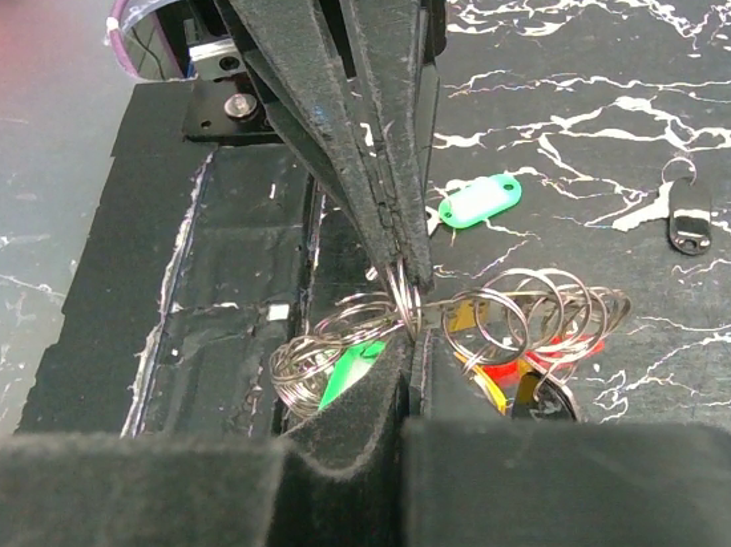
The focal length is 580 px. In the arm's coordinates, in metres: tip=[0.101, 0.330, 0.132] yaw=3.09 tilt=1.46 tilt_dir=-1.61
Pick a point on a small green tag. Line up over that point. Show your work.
Small green tag: at (489, 194)
Going straight down, the gripper lands at: (436, 464)
Offset right in the picture ≈ 0.030 m
Offset up in the picture ≈ 0.143 m
Picture right, in the arm's axes = (cos(yaw), sin(yaw)) = (cos(3.09), sin(3.09)) = (-0.999, 0.052)
Picture up, in the arm's axes = (-sin(yaw), cos(yaw)) = (-0.052, -0.999)
Move = offset right × picture right + offset up × picture up = 0.030 × (-0.999, 0.052) + 0.143 × (-0.052, -0.999) = (-0.037, -0.141) m
Target = tip + move = (0.101, 0.330) + (-0.037, -0.141) = (0.064, 0.189) m
Distance to move = √((-0.037)² + (-0.141)²) = 0.146 m
Lined up to begin with (within 0.02 m)? 0.146 ≥ 0.02, so no
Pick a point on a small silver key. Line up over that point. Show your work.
Small silver key: at (654, 213)
Going straight down, the gripper lands at: (436, 464)
Offset right in the picture ≈ 0.117 m
Offset up in the picture ≈ 0.129 m
Picture right, in the arm's axes = (cos(yaw), sin(yaw)) = (cos(3.09), sin(3.09)) = (-0.999, 0.052)
Picture up, in the arm's axes = (-sin(yaw), cos(yaw)) = (-0.052, -0.999)
Move = offset right × picture right + offset up × picture up = 0.117 × (-0.999, 0.052) + 0.129 × (-0.052, -0.999) = (-0.124, -0.123) m
Target = tip + move = (0.101, 0.330) + (-0.124, -0.123) = (-0.023, 0.207) m
Distance to move = √((-0.124)² + (-0.123)²) = 0.175 m
Lined up to begin with (within 0.02 m)? 0.175 ≥ 0.02, so no
